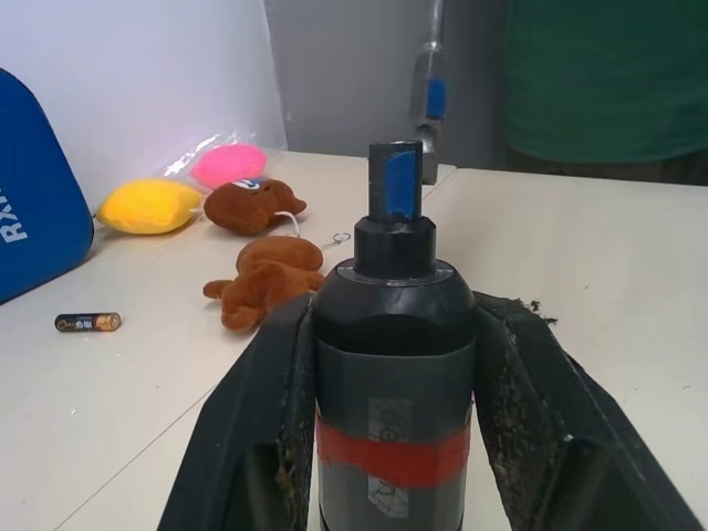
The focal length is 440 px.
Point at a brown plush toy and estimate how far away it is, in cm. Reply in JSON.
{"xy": [277, 266], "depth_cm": 32.5}
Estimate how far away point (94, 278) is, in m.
0.441
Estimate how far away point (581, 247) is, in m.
0.393
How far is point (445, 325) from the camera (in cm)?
7.9
